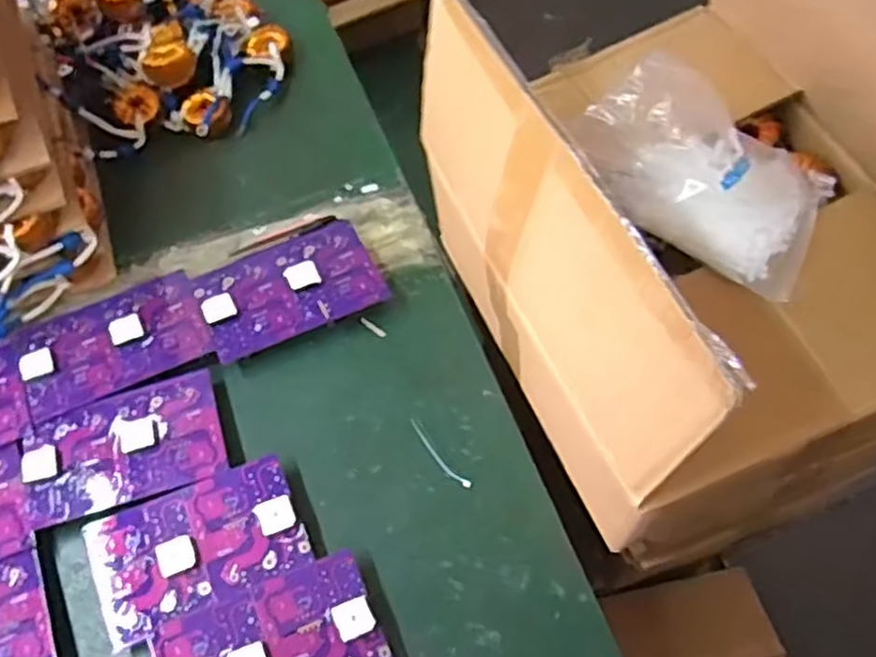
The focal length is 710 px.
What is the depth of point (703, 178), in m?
0.537
